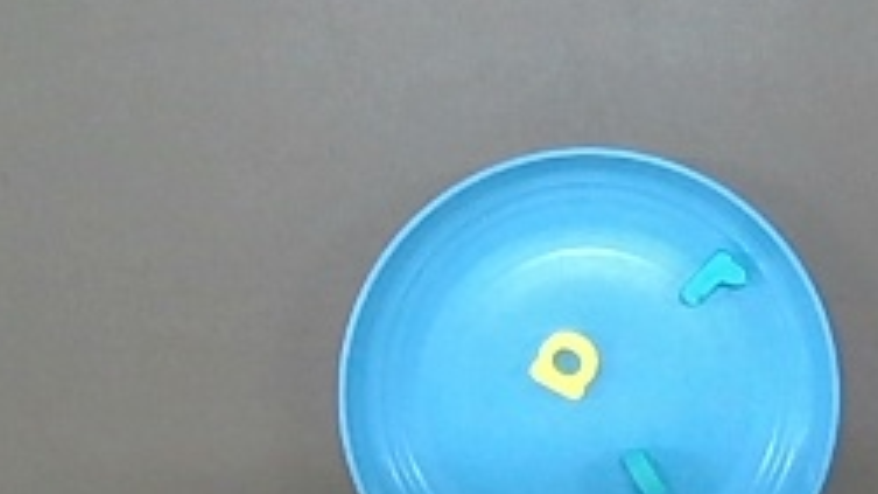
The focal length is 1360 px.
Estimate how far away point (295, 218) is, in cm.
55.1
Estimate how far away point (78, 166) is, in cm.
55.0
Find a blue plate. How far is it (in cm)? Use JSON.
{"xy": [592, 352], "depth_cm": 54.9}
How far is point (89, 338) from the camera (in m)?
0.560
